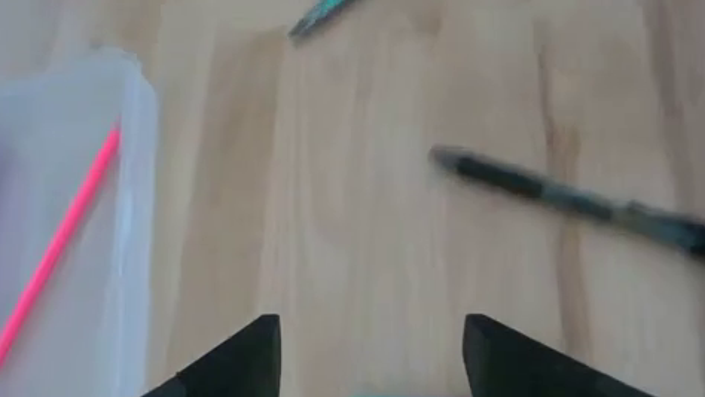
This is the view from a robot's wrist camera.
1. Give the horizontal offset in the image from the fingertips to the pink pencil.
Left 6.1in
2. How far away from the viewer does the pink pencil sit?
11.4in
